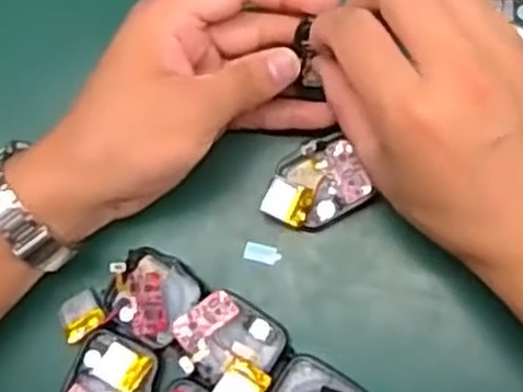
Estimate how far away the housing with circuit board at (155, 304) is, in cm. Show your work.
Endpoints: (177, 258), (125, 333)
Actual span ≈ 4.2 cm
Apparent span = √((177 − 125)² + (333 − 258)²) = 91 px
Focal length ≈ 830 px
Distance from the camera = focal length × actual span / apparent span = 830 × 4.2 / 91 = 38.3 cm
